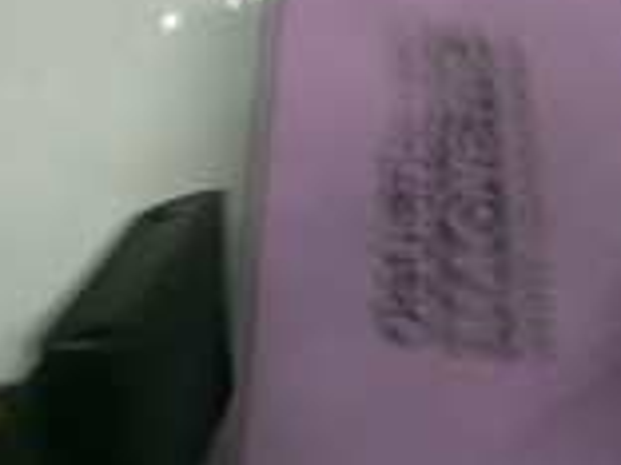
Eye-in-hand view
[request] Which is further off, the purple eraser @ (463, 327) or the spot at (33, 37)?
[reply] The spot at (33, 37) sits farther back.
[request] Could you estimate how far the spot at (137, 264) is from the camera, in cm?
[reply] Approximately 8.5 cm.
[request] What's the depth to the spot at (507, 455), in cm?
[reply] 8.3 cm.
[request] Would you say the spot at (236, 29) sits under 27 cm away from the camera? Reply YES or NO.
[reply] YES
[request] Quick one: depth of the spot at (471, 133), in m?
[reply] It's 0.099 m away.
